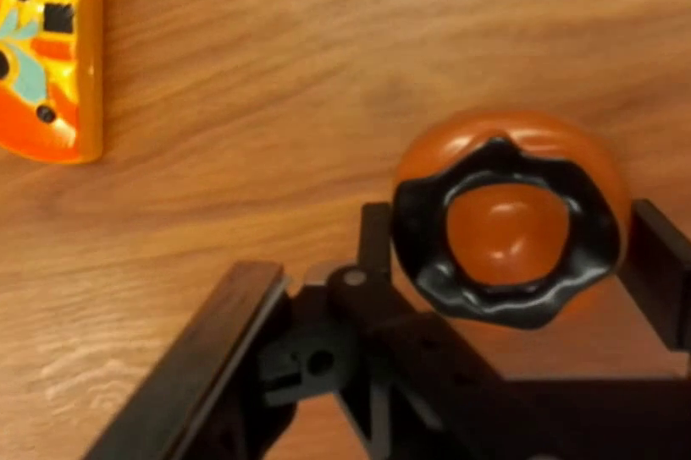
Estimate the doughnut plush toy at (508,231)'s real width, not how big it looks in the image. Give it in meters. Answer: About 0.060m.
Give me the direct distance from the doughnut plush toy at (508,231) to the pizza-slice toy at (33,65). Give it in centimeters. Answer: About 16.7cm apart.
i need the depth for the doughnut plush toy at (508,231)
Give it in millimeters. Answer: The doughnut plush toy at (508,231) sits about 158mm away.
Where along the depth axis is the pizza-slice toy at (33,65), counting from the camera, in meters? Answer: It's 0.209m away.
